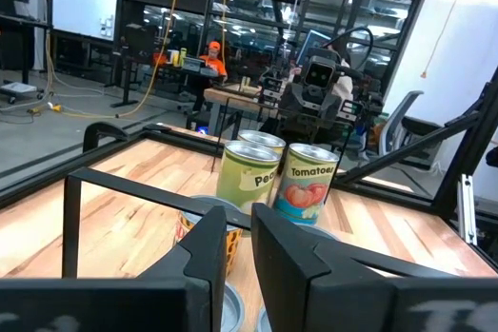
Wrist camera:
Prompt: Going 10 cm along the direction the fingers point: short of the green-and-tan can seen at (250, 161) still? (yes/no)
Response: Yes.

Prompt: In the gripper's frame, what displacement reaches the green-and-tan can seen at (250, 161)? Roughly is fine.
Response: You'd move 4 cm to the right, 6 cm down and 22 cm forward.

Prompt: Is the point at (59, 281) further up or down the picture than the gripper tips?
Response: In the picture, the point at (59, 281) appears further down.

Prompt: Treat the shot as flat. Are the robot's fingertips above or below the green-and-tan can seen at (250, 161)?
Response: In the shot, the robot's fingertips are below the green-and-tan can seen at (250, 161).

